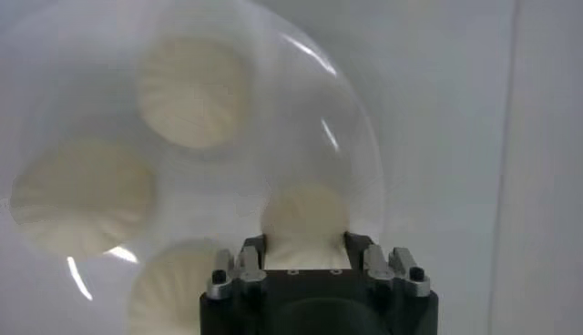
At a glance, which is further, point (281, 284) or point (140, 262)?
point (140, 262)

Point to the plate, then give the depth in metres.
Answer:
[361, 155], 0.254 metres

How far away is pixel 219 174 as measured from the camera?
238 millimetres

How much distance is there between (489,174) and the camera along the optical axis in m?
0.29

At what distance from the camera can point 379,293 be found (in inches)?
5.86

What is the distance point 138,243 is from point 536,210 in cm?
35.9

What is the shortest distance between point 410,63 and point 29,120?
0.965ft

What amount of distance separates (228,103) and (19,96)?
0.438ft

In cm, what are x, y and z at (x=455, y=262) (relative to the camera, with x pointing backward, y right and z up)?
(-29.0, 15.7, -9.2)

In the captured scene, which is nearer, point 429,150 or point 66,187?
point 66,187

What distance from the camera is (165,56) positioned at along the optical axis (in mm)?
213

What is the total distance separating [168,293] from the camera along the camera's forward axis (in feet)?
0.74

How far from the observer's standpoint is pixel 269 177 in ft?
0.81

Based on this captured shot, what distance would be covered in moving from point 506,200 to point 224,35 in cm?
30.4

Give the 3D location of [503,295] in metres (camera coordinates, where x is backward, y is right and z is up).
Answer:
(-0.303, 0.214, -0.130)

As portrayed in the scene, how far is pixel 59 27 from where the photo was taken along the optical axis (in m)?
0.19

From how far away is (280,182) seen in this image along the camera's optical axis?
249 mm

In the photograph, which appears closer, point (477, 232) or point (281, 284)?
point (281, 284)
